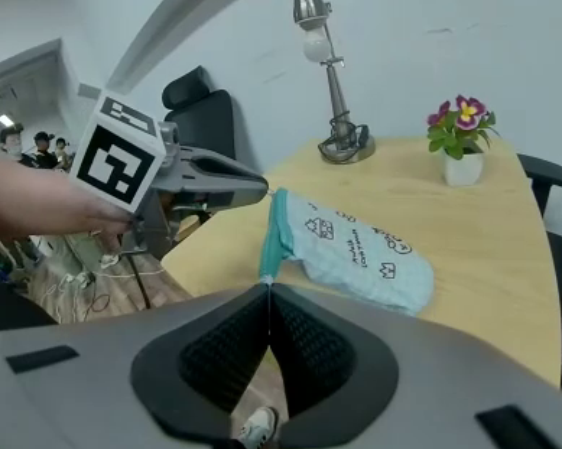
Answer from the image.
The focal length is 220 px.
closest to cam between the spot at column 241, row 150 and the spot at column 304, row 23?
spot at column 304, row 23
Is it more than 2.4 metres from the camera to the spot at column 215, row 110? True or false?
false
distance from camera to the spot at column 226, row 81? (in m)
0.908
Find the distance between the spot at column 333, row 100 and the camera. (in m)
0.477
the spot at column 218, row 277 further than 0.8 metres from cam
True or false?
false
The spot at column 416, row 91 is how far from the camera? (in m)
0.553
Please compute the straight-line distance between the spot at column 416, row 91 and the spot at column 241, row 150. (in m)
0.940
Measure how far the spot at column 215, row 110 and the spot at column 226, row 81 are from each other. (in m)
0.158
